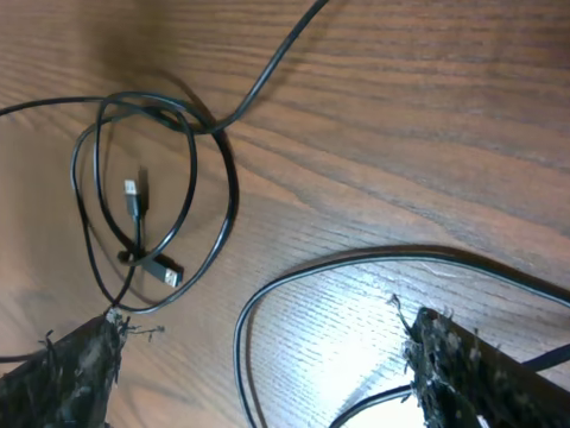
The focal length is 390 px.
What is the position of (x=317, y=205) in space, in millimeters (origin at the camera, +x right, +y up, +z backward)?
(19, 5, -235)

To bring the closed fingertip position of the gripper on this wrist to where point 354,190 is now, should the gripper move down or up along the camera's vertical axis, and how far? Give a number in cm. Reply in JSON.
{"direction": "up", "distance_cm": 4.8}

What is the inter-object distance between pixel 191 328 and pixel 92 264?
5.35 inches

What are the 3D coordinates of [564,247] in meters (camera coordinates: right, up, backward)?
(0.121, -0.015, -0.177)

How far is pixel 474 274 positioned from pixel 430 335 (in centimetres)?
12.2

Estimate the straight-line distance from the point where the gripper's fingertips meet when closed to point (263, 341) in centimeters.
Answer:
18.0

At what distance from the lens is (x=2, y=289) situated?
48.3cm

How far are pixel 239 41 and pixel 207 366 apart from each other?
0.787 ft

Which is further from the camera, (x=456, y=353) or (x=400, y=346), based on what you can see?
(x=400, y=346)

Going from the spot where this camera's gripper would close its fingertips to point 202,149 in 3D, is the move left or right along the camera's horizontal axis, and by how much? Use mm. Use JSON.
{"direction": "left", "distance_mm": 52}

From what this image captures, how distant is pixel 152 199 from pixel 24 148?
0.226m

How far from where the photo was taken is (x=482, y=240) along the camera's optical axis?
0.193 m

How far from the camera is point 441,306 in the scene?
0.672 ft

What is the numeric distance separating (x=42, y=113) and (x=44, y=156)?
1.78 inches

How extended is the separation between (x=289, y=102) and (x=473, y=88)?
10.0 cm

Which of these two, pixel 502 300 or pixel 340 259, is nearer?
pixel 502 300

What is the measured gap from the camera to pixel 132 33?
0.304 meters

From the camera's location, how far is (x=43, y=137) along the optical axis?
0.391 m

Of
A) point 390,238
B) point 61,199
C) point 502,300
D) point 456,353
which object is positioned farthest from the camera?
point 61,199

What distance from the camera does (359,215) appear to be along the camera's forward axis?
223 mm

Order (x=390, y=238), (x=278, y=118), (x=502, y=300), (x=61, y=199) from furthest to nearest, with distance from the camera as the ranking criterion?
(x=61, y=199), (x=278, y=118), (x=390, y=238), (x=502, y=300)

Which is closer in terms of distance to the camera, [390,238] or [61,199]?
[390,238]

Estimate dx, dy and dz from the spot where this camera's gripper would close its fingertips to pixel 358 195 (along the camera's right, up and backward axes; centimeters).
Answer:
(4.9, 4.5, -12.7)

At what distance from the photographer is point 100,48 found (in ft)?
1.071

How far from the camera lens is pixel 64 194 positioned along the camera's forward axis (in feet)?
1.245

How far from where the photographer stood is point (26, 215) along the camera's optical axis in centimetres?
42.7

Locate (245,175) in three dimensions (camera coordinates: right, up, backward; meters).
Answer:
(-0.027, 0.026, -0.260)
